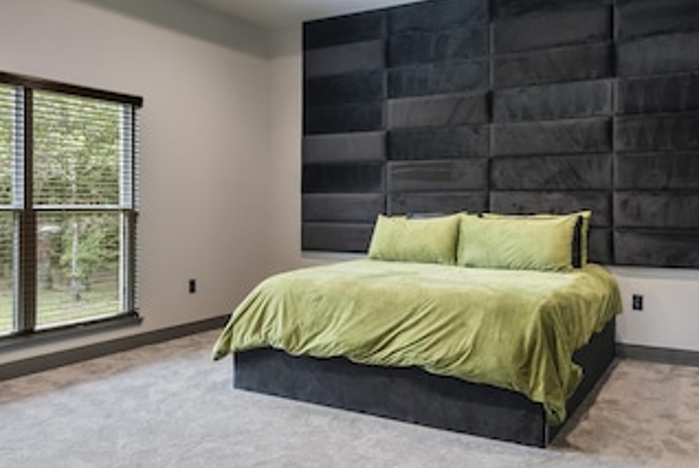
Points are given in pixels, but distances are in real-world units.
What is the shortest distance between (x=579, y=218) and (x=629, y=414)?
145cm

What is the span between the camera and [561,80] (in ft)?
14.9

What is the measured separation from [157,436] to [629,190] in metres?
3.31

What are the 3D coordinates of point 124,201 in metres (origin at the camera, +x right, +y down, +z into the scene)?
(-1.62, -0.25, 4.70)

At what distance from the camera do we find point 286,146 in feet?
19.4

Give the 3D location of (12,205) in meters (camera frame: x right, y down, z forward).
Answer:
(-2.05, -0.18, 3.98)

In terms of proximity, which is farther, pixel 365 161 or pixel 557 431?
pixel 365 161

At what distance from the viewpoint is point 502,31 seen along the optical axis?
4.74m

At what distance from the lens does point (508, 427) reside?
290 cm

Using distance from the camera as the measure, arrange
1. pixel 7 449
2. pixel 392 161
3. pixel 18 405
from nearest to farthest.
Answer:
pixel 7 449 → pixel 18 405 → pixel 392 161

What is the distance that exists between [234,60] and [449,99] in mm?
1921

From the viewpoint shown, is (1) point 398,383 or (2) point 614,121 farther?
(2) point 614,121

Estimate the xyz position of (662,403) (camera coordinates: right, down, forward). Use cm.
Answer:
(166, 89, 342)

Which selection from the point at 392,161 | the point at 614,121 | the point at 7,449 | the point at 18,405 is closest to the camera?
the point at 7,449

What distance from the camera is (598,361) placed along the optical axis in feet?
12.6

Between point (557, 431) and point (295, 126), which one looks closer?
point (557, 431)

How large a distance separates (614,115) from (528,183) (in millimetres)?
747

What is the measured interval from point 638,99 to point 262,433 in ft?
10.6

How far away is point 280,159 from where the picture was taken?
5.96m

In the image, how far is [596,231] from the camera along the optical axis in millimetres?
4463

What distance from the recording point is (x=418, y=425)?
10.3 ft

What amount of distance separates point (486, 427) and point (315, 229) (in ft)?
10.00

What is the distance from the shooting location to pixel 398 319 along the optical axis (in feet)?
10.4
